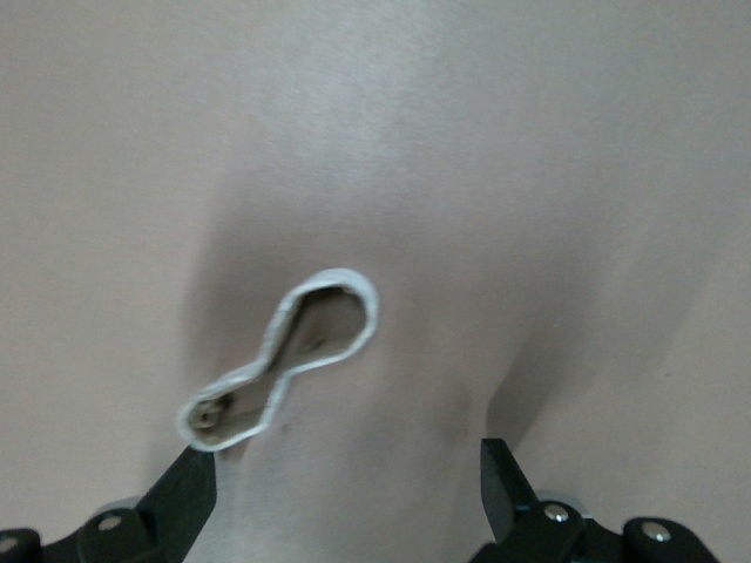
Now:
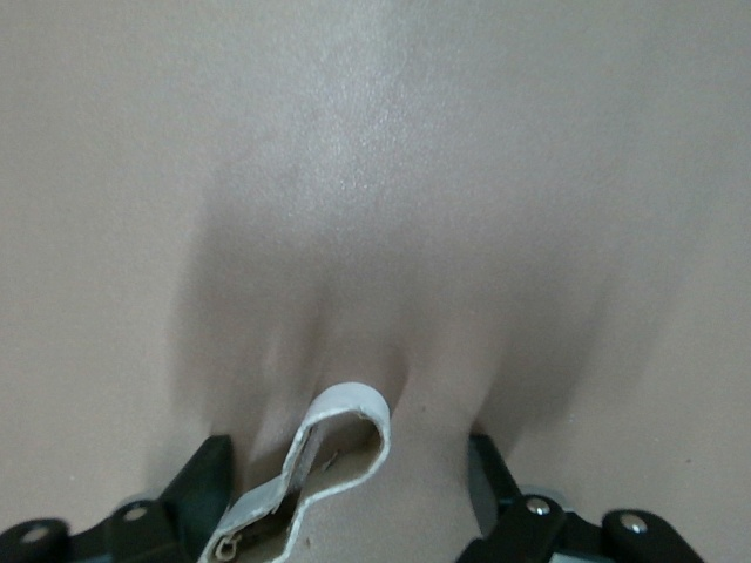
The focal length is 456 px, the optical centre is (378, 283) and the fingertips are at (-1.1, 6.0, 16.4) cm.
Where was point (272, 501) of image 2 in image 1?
[253, 371]
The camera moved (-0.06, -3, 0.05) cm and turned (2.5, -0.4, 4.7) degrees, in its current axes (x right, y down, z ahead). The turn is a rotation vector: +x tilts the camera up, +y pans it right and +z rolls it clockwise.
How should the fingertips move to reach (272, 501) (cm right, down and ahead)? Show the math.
Same point in image 1: (253, 371)
Lens distortion: small
Corrected for the turn = (253, 371) rotated by (-2.5, 0.4, -4.7) degrees = (264, 402)
Disparity in y = 402 − 501 = -99 px
Pixels from centre = 402 − 283 = 119 px
Depth = (focal length × move down − pixels from centre × move ahead) ÷ disparity = (456 × (-3) − 119 × 0.05) ÷ (-99) = (-1368 − 5.95) ÷ (-99) = -1373.95 ÷ (-99) = 13.9 cm
Right of the camera = (x − centre x) × depth ÷ focal length = (272 − 378) × 13.9 ÷ 456 = -3.2 cm
Down from the camera = (y − centre y) × depth ÷ focal length = (501 − 283) × 13.9 ÷ 456 = 6.6 cm
Offset = (right, down, depth) − fingertips = (-3.2, 6.6, 13.9) − (-1.1, 6.0, 16.4) = (-2.1, 0.6, -2.5) cm
Between the fingers? maybe
